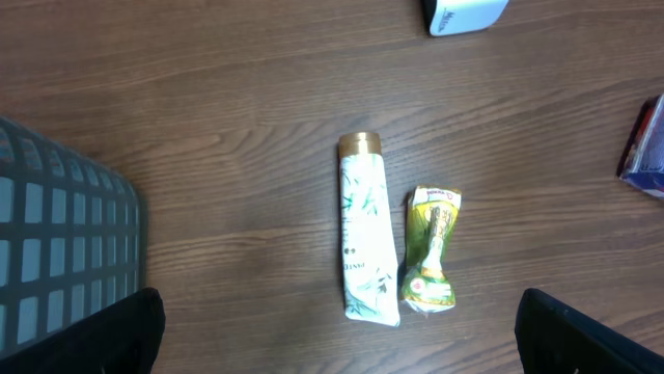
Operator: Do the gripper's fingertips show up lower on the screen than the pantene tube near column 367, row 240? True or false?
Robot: True.
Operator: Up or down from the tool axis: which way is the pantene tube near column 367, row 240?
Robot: Down.
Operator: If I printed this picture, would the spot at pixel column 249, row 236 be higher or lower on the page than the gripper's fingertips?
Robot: Higher.
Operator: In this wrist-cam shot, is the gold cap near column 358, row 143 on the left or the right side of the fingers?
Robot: Right.
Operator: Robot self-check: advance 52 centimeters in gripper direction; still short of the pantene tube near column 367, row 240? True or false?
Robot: False.
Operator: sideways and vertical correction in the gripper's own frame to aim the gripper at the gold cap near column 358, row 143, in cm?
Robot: Right: 2.8 centimeters, down: 4.9 centimeters.
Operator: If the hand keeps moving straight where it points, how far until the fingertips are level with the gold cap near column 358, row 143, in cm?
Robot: 28.9 centimeters.
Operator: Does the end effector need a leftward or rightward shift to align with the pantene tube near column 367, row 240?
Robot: Right.
